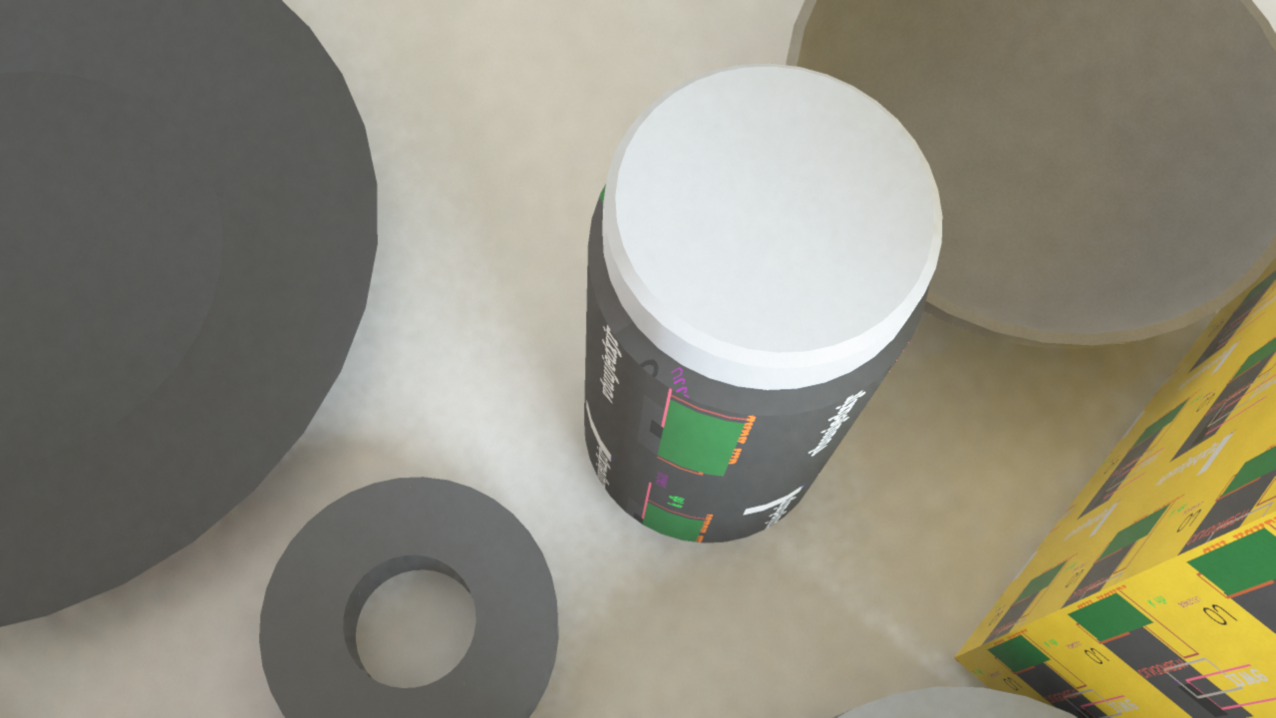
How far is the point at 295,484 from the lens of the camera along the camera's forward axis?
1.096ft

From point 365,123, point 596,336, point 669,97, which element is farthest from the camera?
point 365,123

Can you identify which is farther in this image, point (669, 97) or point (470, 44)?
point (470, 44)

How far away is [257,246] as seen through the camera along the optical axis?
34.9 cm

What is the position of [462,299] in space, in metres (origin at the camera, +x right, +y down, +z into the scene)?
(-0.050, -0.017, 0.355)

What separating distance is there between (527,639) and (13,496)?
13.9 centimetres

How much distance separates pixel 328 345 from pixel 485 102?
0.314ft

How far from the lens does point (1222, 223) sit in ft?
1.129

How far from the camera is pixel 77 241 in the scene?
35.1cm

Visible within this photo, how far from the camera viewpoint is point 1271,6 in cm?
40.4

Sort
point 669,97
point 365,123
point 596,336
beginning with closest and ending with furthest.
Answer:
point 669,97 < point 596,336 < point 365,123

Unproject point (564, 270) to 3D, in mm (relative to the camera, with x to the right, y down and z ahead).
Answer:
(-21, -25, 360)

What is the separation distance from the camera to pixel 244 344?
0.337m

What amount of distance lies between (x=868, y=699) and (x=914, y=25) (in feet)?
0.644

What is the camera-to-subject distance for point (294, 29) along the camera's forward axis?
0.361 metres

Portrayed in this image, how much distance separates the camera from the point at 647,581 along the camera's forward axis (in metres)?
0.329

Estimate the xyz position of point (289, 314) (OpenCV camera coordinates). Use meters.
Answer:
(-0.094, -0.012, 0.337)

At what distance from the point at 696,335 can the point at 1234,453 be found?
9.8cm

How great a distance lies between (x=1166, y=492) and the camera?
247 millimetres

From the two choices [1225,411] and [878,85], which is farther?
[878,85]

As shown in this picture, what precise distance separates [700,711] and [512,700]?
50mm

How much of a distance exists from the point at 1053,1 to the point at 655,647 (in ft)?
0.735
